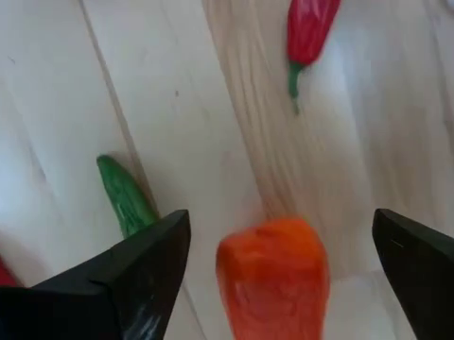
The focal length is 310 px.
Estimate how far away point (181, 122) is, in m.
0.124
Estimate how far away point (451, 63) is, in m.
0.112
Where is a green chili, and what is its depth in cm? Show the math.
Position in the image: (127, 205)
Endpoints: (109, 198), (139, 186)
Apparent size = √((139 - 109)² + (198 - 186)²) = 32 px
True size ≈ 1.3 cm
Depth = focal length · true size / apparent size = 310 · 1.3 / 32 = 12.6 cm
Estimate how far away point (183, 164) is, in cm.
12.7
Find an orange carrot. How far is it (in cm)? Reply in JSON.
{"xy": [271, 274], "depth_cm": 10.4}
